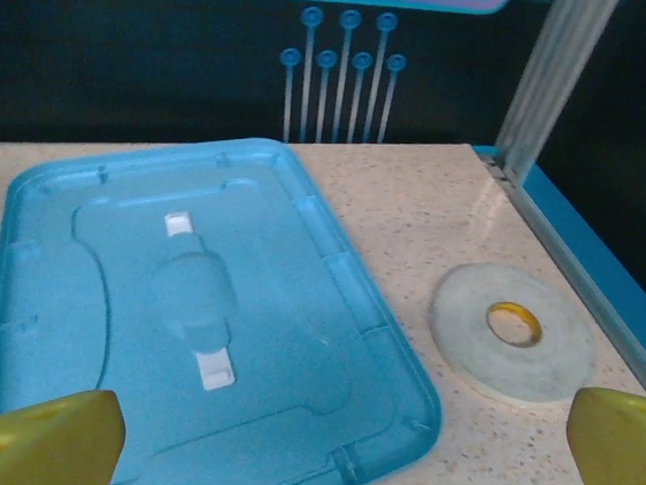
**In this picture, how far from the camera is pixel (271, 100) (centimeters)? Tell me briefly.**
Roughly 47.1 cm from the viewpoint.

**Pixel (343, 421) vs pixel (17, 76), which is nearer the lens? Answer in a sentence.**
Pixel (343, 421) is closer.

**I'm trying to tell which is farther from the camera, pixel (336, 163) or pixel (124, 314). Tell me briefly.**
Looks like pixel (336, 163).

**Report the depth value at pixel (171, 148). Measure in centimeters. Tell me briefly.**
Approximately 43.1 cm.

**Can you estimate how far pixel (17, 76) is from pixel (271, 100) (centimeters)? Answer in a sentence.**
That's roughly 23.2 cm.

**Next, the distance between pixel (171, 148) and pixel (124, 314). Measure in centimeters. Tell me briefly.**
Somewhere around 18.6 cm.

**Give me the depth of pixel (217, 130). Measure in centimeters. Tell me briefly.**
48.6 cm.

